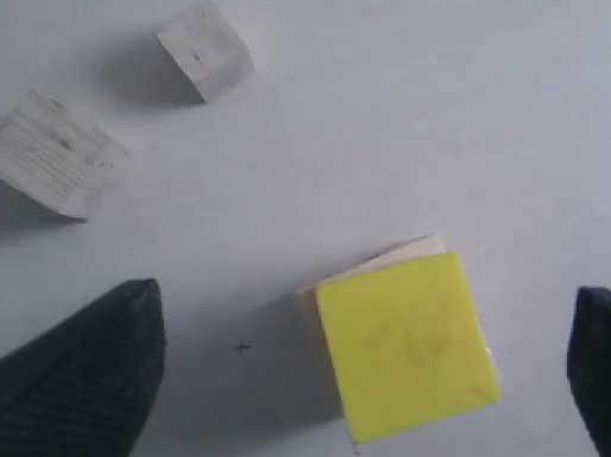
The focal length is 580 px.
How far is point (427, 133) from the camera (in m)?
0.385
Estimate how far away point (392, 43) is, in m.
0.392
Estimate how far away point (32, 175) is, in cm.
30.7
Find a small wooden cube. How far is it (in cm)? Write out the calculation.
Pixel: (206, 48)
Endpoints: (181, 14), (235, 86)
Size in the image = √((235 − 181)² + (86 − 14)²) = 90 px
Actual size ≈ 5.4 cm
Distance = focal length × actual size ÷ size in the image = 580 × 5.4 ÷ 90 = 34.8 cm
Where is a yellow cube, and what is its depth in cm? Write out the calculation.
Pixel: (411, 362)
Endpoints: (387, 267), (427, 422)
Size in the image = √((427 − 387)² + (422 − 267)²) = 160 px
Actual size ≈ 5.9 cm
Distance = focal length × actual size ÷ size in the image = 580 × 5.9 ÷ 160 = 21.4 cm
